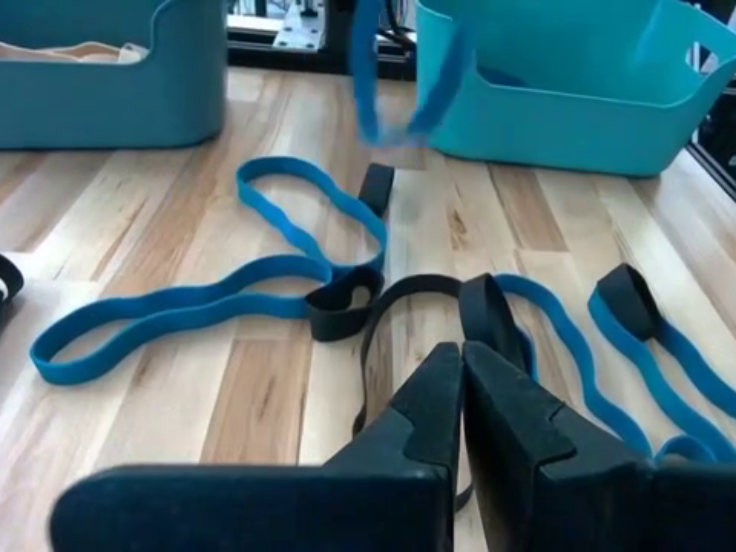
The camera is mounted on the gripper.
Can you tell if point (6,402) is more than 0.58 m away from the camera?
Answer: no
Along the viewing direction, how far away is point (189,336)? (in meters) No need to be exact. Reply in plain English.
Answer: From the lens, point (189,336) is about 0.28 m away.
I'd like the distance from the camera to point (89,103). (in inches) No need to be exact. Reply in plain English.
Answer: Point (89,103) lies at roughly 15 in from the camera.
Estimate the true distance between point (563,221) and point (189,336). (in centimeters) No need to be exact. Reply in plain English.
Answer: The distance from point (563,221) to point (189,336) is 28 cm.
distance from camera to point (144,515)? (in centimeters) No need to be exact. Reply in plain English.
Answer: Looking through the camera, point (144,515) is about 4 cm away.
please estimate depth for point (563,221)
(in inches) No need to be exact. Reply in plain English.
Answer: Point (563,221) sits 15 in from the camera.
